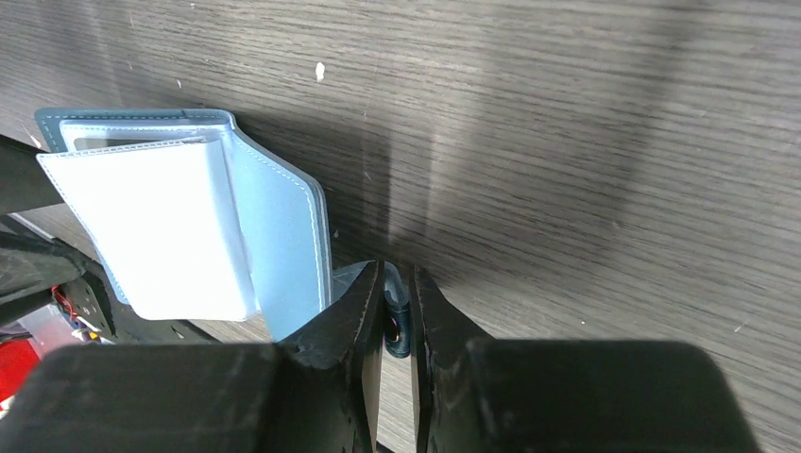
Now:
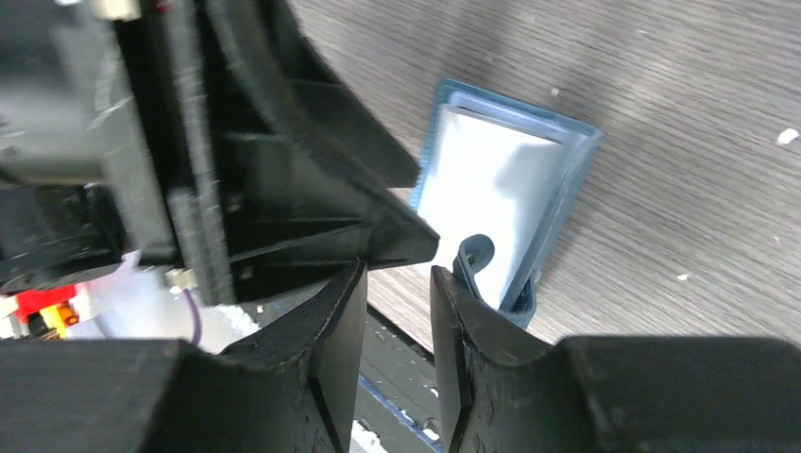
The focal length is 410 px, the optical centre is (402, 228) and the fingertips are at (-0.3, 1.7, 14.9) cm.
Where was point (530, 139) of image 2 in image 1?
[174, 150]
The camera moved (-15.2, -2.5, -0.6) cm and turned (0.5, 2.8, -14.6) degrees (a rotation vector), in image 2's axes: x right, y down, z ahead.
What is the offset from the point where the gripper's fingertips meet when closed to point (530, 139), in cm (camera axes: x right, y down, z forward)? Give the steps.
Match in image 1: (174, 150)
Lens distortion: small
Corrected for the turn = (174, 150) rotated by (-0.5, -2.8, 14.6) degrees = (175, 93)
Disparity in x = 175 − 530 = -355 px
Pixels from centre = 175 − 402 = -227 px
Depth = (focal length × move right − pixels from centre × move ahead) ÷ disparity = (410 × (-15.2) − (-227) × (-0.6)) ÷ (-355) = (-6232 − 136.2) ÷ (-355) = -6368.2 ÷ (-355) = 17.9 cm
Right of the camera = (x − centre x) × depth ÷ focal length = (530 − 402) × 17.9 ÷ 410 = 5.6 cm
Down from the camera = (y − centre y) × depth ÷ focal length = (139 − 228) × 17.9 ÷ 410 = -3.9 cm
From the fingertips = (right, down, depth) − fingertips = (5.6, -3.9, 17.9) − (-0.3, 1.7, 14.9) = (5.9, -5.6, 3.0) cm
Would the fingertips close on that exact spot? no
